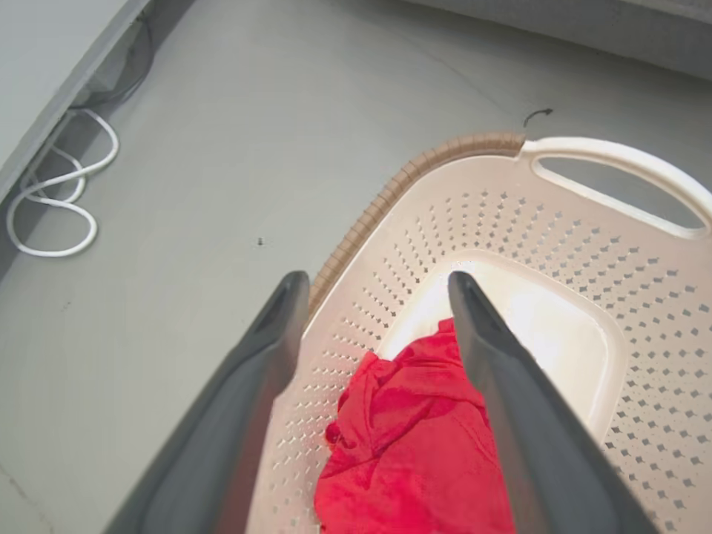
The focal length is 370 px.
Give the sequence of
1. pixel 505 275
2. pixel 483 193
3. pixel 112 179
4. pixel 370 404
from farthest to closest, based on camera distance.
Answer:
pixel 112 179, pixel 505 275, pixel 370 404, pixel 483 193

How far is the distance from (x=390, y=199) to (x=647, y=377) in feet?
0.748

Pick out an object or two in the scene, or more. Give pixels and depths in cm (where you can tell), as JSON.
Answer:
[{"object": "red garment", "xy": [406, 446], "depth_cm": 24.3}, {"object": "looped white cable", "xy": [57, 215]}]

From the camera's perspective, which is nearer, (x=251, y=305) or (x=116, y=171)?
(x=251, y=305)

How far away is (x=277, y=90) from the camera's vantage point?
0.462 m

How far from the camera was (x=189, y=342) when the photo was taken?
0.399m

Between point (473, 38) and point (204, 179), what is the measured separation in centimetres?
36.5

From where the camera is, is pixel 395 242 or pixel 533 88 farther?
pixel 533 88

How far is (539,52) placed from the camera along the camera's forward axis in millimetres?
378

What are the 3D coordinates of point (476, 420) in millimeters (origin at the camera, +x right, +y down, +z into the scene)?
(85, 108, 249)

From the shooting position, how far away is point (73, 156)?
51.7cm

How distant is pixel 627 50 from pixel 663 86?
84 mm

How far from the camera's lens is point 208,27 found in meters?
0.527

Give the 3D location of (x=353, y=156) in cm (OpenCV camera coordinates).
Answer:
(-0.2, -12.6, 40.9)

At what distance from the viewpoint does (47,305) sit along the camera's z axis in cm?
46.1

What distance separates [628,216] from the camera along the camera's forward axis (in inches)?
7.50

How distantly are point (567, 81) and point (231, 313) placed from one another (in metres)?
0.439

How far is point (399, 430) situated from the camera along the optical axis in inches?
10.18
